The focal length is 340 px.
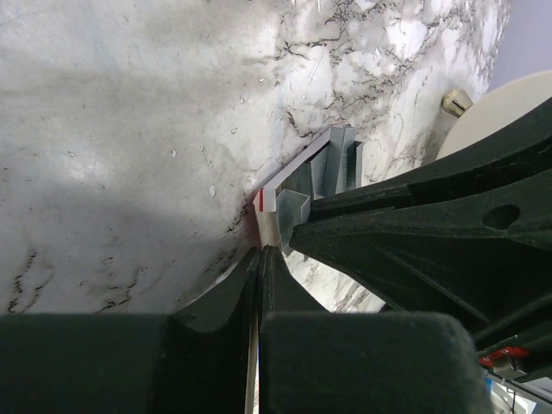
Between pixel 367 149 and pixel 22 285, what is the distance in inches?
8.08

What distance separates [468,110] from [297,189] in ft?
0.881

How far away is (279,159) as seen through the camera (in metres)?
0.154

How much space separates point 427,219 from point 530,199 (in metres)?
0.028

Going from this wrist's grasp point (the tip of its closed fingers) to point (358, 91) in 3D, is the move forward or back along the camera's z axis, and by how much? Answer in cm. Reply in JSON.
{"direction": "forward", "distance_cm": 4.7}

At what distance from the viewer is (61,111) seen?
7.9 centimetres

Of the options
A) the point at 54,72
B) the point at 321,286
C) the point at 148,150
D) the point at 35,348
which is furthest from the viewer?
the point at 321,286

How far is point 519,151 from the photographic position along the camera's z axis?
0.338 feet

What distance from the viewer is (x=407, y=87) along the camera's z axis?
0.260 metres

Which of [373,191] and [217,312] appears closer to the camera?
[217,312]

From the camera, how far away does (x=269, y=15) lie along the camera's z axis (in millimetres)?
123

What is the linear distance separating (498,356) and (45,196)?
152 mm

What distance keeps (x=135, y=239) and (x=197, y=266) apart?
0.104ft

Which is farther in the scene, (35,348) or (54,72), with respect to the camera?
(54,72)

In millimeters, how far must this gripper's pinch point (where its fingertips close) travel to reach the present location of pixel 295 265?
55

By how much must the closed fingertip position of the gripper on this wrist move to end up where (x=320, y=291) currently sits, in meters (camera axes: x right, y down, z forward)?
(0.037, 0.038, 0.093)

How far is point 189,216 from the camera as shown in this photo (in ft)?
0.398

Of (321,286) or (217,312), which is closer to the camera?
(217,312)

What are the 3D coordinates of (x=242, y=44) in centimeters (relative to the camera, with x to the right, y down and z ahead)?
(-1.3, -5.8, 11.7)

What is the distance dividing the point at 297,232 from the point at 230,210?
0.029 metres

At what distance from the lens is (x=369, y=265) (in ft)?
0.455

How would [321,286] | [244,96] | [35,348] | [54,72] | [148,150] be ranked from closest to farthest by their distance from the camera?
1. [35,348]
2. [54,72]
3. [148,150]
4. [244,96]
5. [321,286]

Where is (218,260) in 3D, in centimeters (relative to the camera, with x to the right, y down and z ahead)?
(-2.5, 2.1, 14.1)

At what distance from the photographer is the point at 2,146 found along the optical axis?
7.2 centimetres

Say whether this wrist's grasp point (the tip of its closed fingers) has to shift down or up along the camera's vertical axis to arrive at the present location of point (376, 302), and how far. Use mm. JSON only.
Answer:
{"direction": "down", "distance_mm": 85}

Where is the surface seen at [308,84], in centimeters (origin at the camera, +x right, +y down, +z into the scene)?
(1.3, -5.8, 15.5)

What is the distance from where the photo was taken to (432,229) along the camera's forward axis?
106 millimetres
